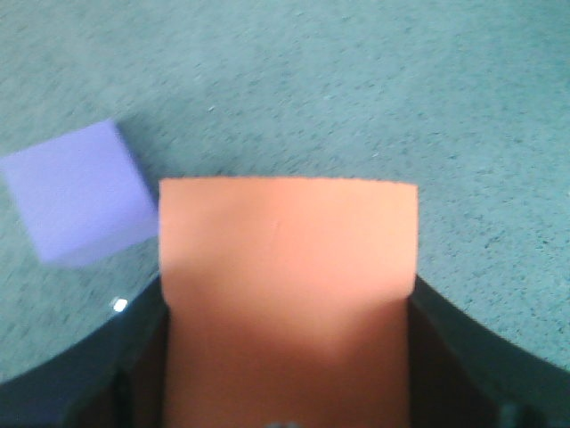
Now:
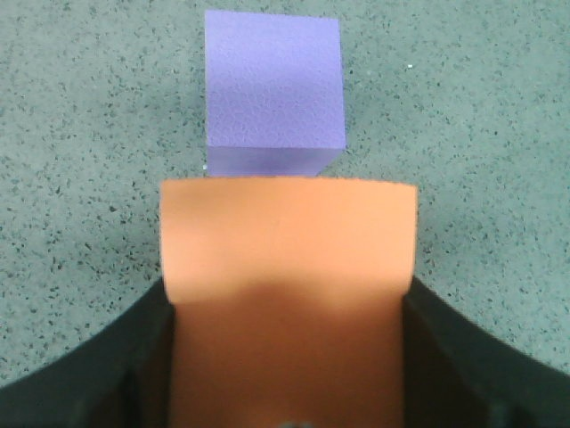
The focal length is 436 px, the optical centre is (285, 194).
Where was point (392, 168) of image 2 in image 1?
hidden
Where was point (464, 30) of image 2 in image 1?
[245, 58]
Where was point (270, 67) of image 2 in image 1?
[68, 180]
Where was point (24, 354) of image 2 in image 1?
out of view
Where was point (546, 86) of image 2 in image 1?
[329, 75]
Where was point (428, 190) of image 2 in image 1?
hidden
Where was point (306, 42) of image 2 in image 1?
[91, 147]
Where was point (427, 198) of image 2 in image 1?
hidden
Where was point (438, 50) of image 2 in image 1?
[230, 84]
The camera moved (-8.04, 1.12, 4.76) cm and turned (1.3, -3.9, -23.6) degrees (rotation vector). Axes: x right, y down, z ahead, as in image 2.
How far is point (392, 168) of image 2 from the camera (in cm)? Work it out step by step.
Same point in image 1: hidden, so can't triangulate
Depth: about 25.6 cm
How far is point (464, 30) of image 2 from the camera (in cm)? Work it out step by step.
Same point in image 1: (245, 58)
Lens distortion: small
Without the rotation = (245, 58) rotated by (-1.3, 3.9, 23.6) degrees = (329, 70)
Shift in x = 329 - 464 = -135 px
Pixels from centre = 329 - 285 = 44 px
Depth = (focal length * move right - pixels from centre * move ahead) / shift = (436 * (-8.04) - 44 * 4.76) / (-135) = (-3505.44 - 209.44) / (-135) = -3714.88 / (-135) = 27.5 cm
